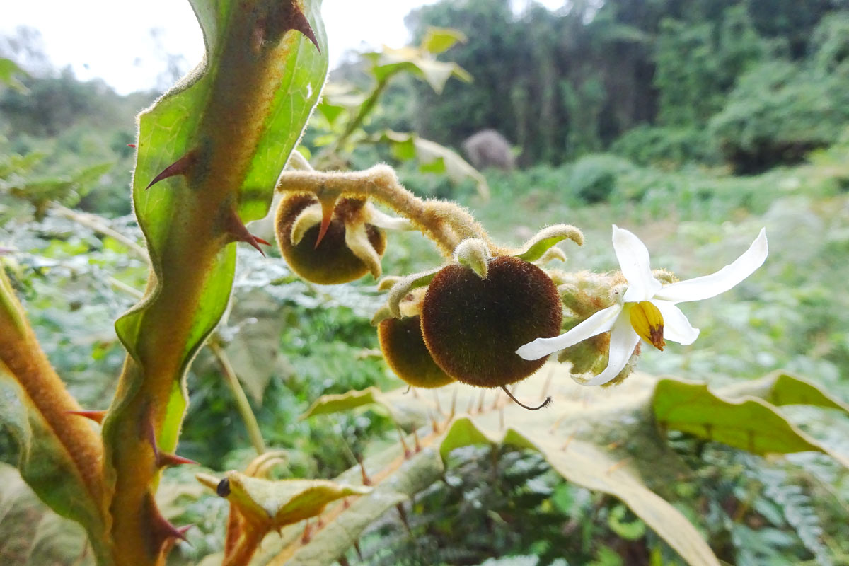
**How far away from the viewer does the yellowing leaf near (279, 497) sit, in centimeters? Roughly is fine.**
Somewhere near 10cm.

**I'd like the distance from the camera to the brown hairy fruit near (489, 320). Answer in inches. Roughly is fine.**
Roughly 4in.

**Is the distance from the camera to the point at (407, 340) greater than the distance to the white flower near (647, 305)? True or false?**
true

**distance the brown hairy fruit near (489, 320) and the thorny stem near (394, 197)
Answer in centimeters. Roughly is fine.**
Around 3cm.

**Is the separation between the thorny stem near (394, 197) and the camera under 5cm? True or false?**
false

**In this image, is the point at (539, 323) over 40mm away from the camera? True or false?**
true

